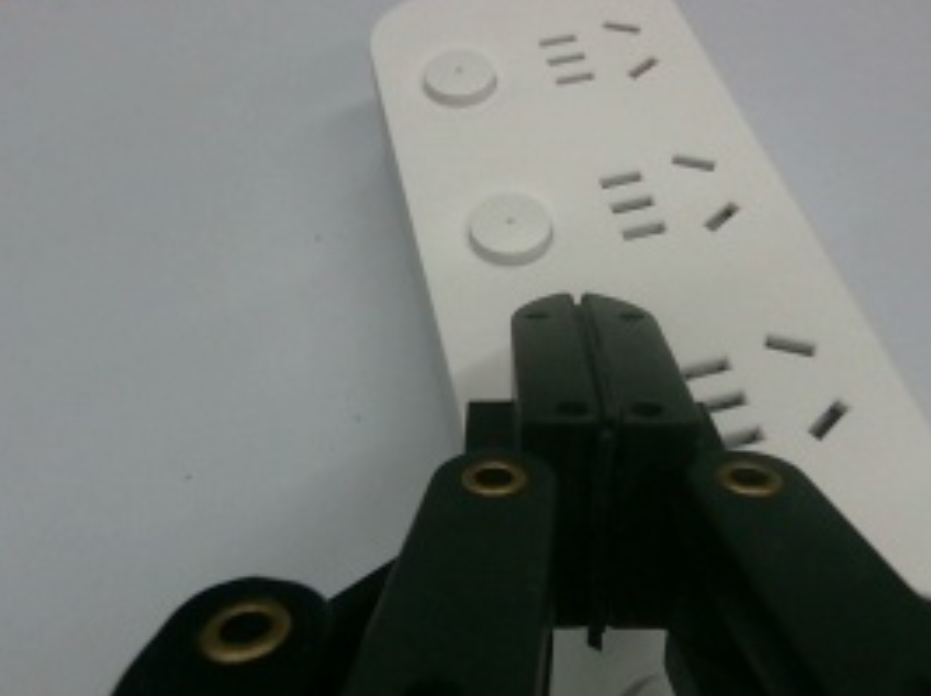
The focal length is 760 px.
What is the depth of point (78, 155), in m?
0.188
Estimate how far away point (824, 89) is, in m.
0.199
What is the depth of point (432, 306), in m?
0.126
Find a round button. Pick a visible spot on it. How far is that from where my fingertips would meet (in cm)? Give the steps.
Where the fingertips would meet: pixel (558, 362), depth ≈ 10.8 cm
Round button: pixel (460, 82), depth ≈ 15.0 cm
Forward = object depth - fingertip depth = 15.0 - 10.8 = 4.2 cm
Right of the fingertips ≈ -1.8 cm
Down from the fingertips ≈ -5.7 cm
Total distance = √(forward² + right² + down²) = √(4.2² + (-1.8)² + (-5.7)²) = 7.3 cm
